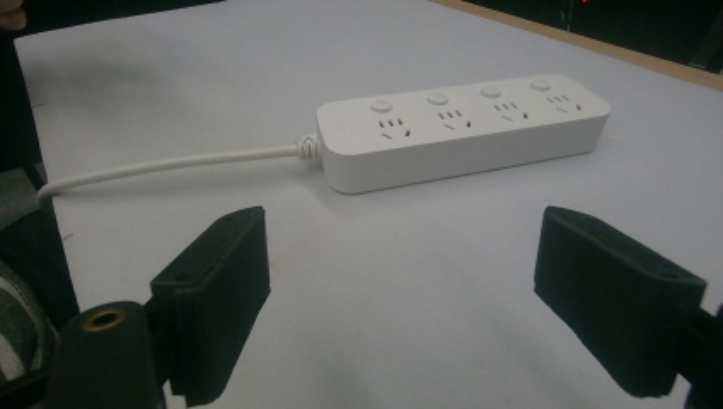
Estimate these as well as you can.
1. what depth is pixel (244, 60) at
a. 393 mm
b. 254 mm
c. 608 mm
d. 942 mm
a
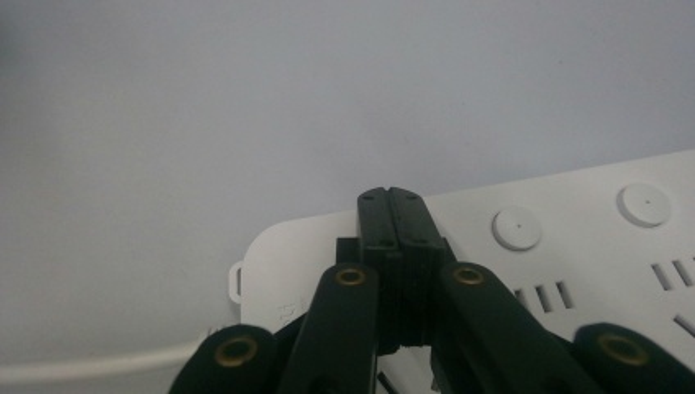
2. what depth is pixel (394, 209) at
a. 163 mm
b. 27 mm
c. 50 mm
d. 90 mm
d
